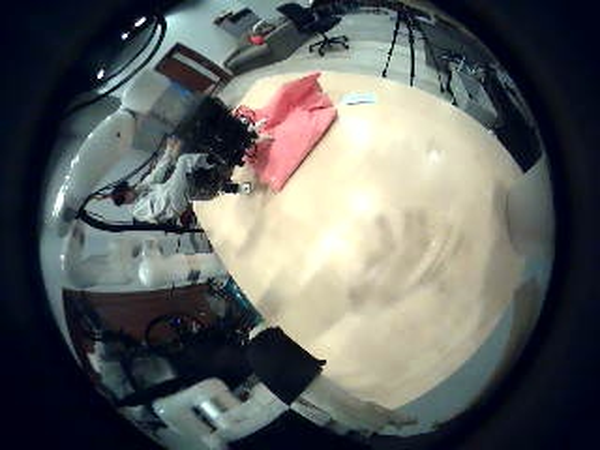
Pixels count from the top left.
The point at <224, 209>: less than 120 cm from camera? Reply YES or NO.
YES.
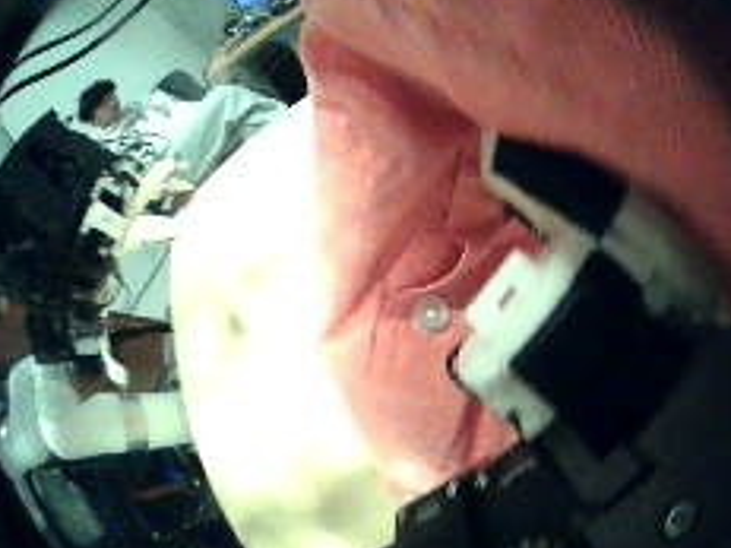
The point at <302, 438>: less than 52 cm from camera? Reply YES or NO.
YES.
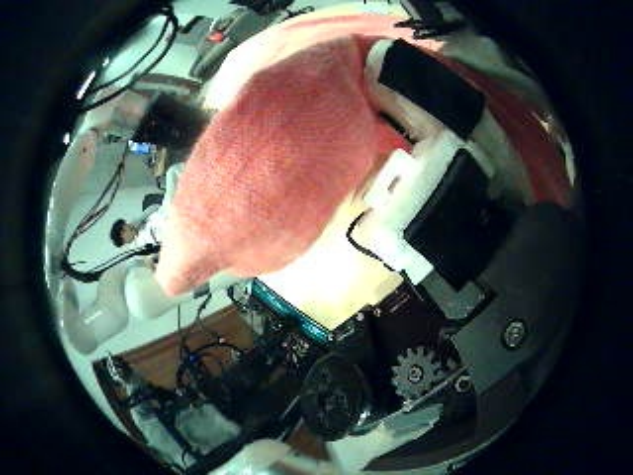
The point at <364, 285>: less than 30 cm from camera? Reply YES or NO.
YES.
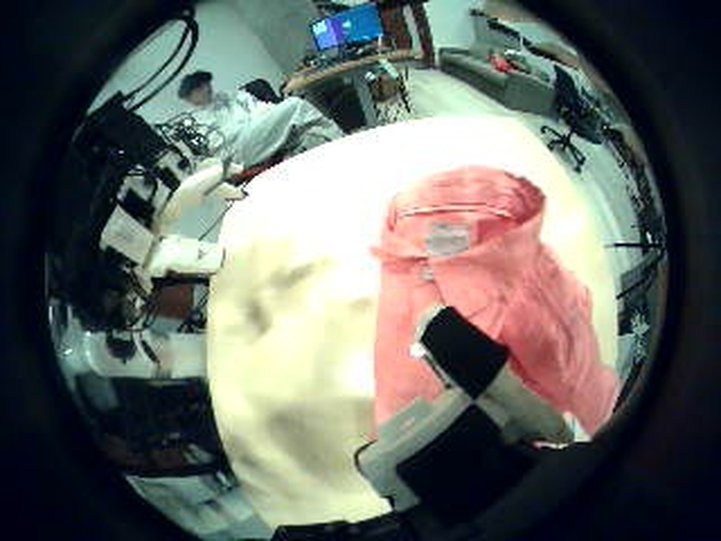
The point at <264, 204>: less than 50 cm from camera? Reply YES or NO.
YES.
